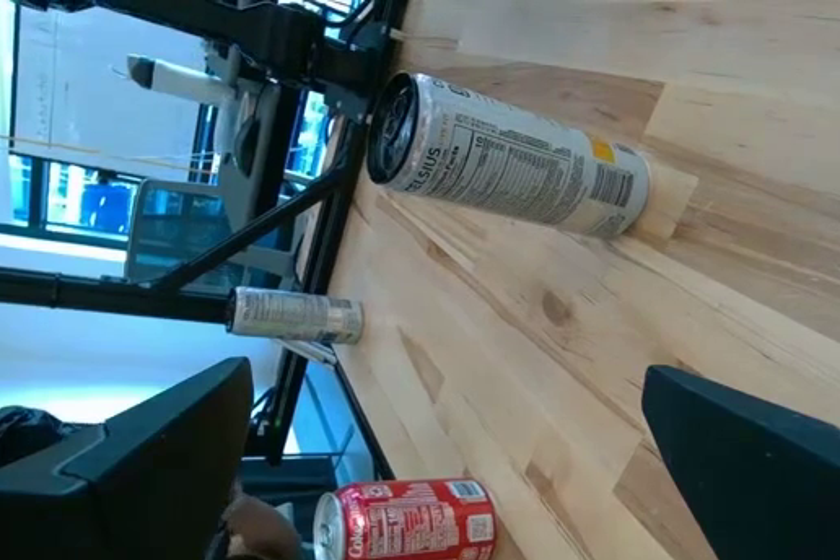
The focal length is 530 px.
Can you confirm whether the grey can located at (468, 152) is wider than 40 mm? Yes
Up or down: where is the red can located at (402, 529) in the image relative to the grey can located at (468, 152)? Down
